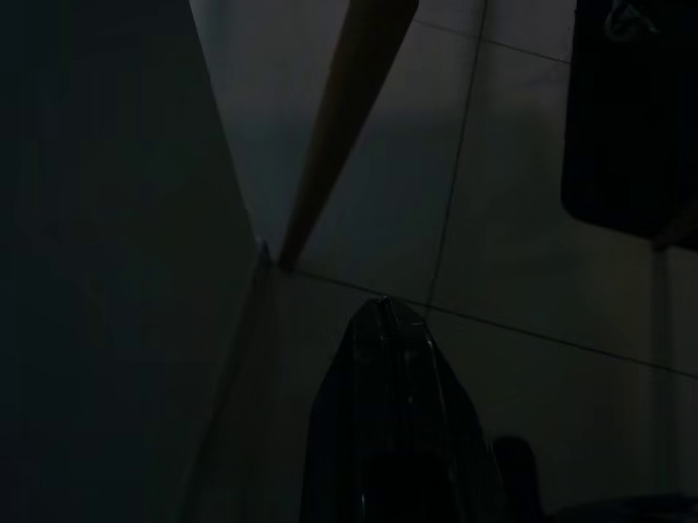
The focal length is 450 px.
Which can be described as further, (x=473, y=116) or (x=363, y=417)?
(x=473, y=116)

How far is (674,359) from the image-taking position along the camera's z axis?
79.4 centimetres

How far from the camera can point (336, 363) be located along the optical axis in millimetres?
89

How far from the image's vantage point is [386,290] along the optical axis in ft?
2.556

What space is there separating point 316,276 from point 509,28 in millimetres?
732

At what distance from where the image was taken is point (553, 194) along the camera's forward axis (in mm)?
879

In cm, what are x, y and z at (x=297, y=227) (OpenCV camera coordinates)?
(-8.1, -4.5, 63.0)

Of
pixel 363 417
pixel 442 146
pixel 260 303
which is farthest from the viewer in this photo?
pixel 442 146

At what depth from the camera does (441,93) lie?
929 mm

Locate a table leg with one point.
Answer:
[344,121]

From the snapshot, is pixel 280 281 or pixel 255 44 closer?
pixel 280 281

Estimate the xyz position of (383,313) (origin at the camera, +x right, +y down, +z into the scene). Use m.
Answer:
(0.006, 0.012, 0.096)

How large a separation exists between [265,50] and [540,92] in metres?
0.594

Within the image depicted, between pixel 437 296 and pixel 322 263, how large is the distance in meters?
0.214

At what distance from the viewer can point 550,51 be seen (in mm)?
990

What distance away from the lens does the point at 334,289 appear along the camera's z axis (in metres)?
0.768

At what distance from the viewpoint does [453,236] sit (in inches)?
32.59
